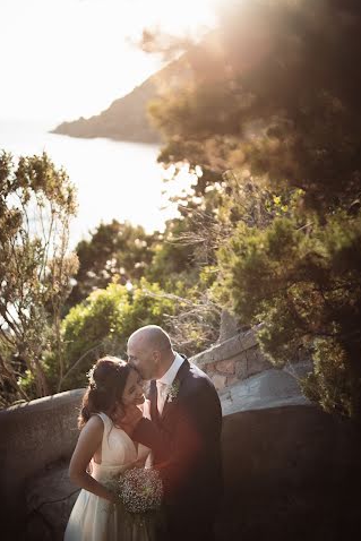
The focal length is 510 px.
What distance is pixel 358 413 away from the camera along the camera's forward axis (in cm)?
312

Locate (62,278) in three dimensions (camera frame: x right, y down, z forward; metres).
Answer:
(-2.00, 0.14, 8.59)

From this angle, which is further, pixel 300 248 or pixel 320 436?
pixel 320 436

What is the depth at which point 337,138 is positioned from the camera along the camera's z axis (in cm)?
283

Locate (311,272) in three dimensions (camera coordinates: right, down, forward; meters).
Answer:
(0.75, 0.01, 2.93)

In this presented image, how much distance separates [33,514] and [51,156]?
16.4 ft

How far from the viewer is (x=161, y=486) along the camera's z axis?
3.45 metres

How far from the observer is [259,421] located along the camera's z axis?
464 cm

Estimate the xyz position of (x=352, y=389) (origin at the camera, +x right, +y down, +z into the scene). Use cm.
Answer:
(104, 72, 309)

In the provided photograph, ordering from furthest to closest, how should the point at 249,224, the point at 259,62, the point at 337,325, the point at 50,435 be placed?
the point at 249,224 → the point at 50,435 → the point at 337,325 → the point at 259,62

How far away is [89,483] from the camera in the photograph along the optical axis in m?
3.39

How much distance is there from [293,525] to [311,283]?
84.7 inches

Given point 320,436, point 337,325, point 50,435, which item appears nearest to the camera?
point 337,325

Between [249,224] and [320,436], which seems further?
[249,224]

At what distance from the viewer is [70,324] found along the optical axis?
11.5 metres

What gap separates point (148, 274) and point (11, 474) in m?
9.41

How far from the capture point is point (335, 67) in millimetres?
2653

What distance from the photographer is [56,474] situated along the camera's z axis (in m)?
5.85

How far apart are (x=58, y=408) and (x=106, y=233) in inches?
467

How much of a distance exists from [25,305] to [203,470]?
548 cm

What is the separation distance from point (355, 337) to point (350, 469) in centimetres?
147

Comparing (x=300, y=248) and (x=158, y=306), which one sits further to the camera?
(x=158, y=306)

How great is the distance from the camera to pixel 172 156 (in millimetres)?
3022
